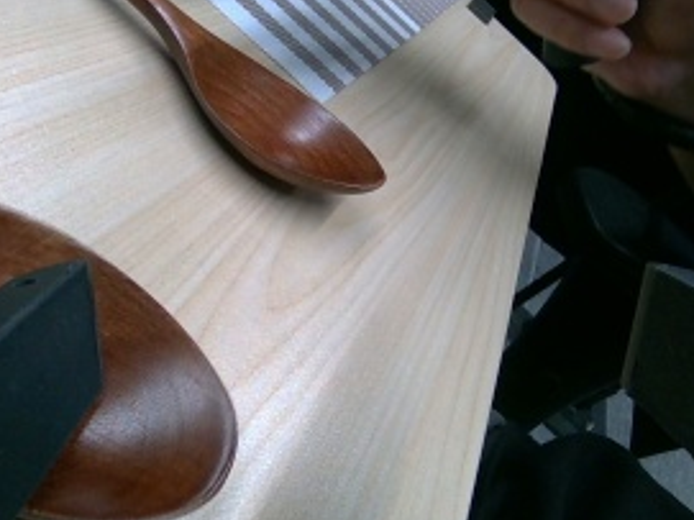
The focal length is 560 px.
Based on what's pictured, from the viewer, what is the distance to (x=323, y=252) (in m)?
0.157

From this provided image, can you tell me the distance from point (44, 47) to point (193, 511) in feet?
0.391

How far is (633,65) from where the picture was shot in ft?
0.785

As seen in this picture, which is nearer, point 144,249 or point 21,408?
point 21,408

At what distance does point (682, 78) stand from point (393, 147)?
13.1 cm

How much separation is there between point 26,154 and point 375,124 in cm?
13.4

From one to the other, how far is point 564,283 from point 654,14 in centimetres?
23.3

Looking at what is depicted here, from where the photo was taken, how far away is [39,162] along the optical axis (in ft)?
0.382

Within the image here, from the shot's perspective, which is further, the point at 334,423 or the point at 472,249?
the point at 472,249

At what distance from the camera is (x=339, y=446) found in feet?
0.405

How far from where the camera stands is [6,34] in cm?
13.0

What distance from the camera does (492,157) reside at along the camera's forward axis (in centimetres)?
27.2

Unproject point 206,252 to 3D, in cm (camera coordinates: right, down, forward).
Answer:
(-3.4, -0.2, 13.1)

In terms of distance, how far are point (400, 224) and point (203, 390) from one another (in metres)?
0.111

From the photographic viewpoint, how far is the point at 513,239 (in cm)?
23.5

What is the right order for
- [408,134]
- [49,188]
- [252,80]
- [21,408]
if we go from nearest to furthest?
1. [21,408]
2. [49,188]
3. [252,80]
4. [408,134]

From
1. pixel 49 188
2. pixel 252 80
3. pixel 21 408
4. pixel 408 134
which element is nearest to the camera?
pixel 21 408

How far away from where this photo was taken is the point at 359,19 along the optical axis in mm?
271

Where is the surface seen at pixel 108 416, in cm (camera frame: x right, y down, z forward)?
(-3.6, 2.3, 8.1)

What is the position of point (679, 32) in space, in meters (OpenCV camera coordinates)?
(0.129, -0.089, 0.221)

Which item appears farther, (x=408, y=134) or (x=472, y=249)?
(x=408, y=134)

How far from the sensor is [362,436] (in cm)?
12.9

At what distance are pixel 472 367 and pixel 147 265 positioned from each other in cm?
10.0
